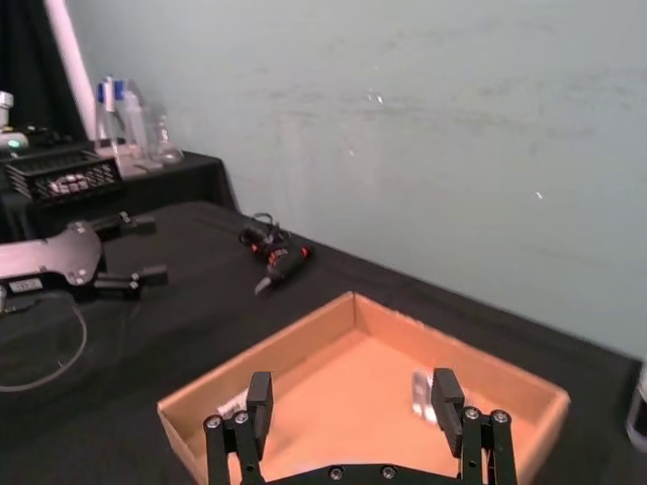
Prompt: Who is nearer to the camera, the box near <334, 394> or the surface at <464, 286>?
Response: the box near <334, 394>

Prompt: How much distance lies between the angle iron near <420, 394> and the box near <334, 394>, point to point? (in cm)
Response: ~7.3 centimeters

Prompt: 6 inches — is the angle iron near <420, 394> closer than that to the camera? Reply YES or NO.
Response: NO

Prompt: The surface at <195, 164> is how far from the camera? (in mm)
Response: ~1296 millimeters

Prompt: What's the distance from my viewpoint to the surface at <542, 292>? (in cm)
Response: ~67.5 centimeters

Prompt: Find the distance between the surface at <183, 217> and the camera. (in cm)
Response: ~77.2 centimeters

